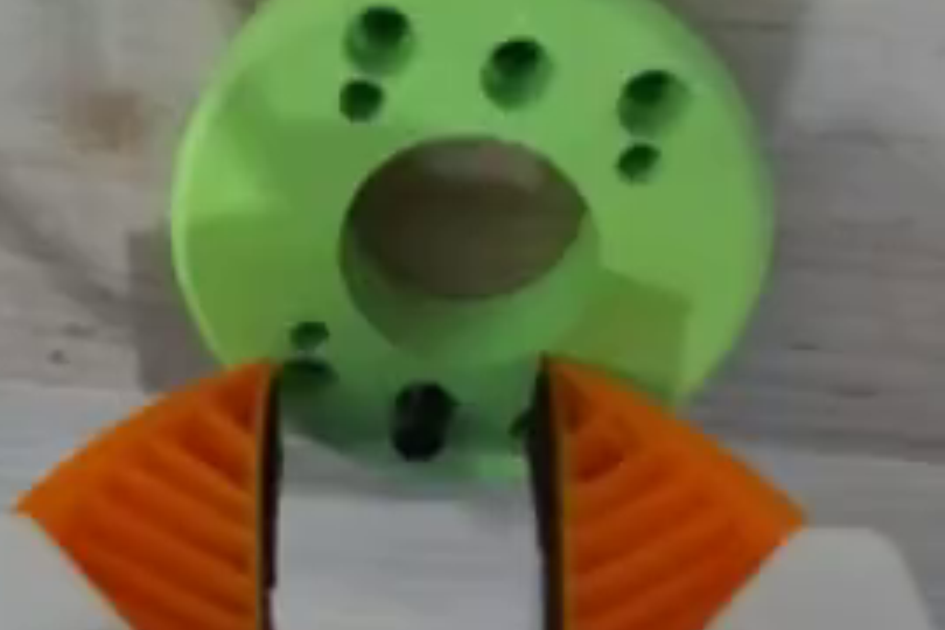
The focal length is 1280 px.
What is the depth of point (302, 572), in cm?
25.1
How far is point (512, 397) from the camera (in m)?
0.200
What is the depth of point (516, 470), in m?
0.198
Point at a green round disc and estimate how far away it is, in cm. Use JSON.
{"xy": [456, 33], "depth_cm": 17.4}
